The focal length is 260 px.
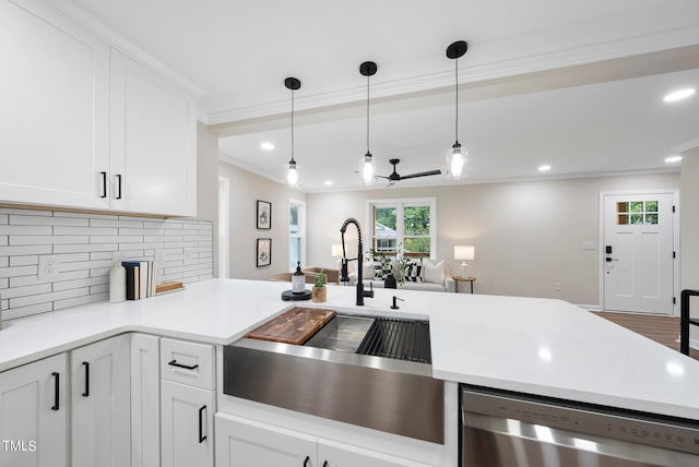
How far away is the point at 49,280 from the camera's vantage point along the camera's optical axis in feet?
4.29

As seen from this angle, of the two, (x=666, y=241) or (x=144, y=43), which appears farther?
(x=666, y=241)

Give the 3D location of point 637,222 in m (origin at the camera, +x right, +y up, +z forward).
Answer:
(4.95, 0.20, 4.39)

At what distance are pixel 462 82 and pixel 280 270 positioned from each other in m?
4.19

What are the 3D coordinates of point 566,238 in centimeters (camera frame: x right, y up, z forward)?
(396, -9, 466)

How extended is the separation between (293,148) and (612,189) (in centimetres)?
546

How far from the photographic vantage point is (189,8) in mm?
1262

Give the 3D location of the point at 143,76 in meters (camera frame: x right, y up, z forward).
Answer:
(-1.20, 0.91, 1.48)

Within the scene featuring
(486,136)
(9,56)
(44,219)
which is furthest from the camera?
(486,136)

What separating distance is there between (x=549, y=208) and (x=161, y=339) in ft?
19.3

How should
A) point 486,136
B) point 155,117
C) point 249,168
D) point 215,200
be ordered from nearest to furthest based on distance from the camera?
point 155,117 → point 215,200 → point 486,136 → point 249,168

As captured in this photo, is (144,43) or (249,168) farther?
(249,168)

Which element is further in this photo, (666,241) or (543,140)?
(666,241)

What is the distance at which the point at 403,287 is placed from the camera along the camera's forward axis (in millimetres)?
4539

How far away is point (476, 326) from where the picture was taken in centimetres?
111

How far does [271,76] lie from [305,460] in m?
2.12

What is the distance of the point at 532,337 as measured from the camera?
1.00 metres

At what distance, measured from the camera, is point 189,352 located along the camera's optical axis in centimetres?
101

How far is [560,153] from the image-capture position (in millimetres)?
3475

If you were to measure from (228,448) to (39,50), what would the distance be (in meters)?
1.82

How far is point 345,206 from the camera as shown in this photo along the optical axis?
5.87 m

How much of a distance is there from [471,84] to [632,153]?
3600 mm

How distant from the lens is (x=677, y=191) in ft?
13.8
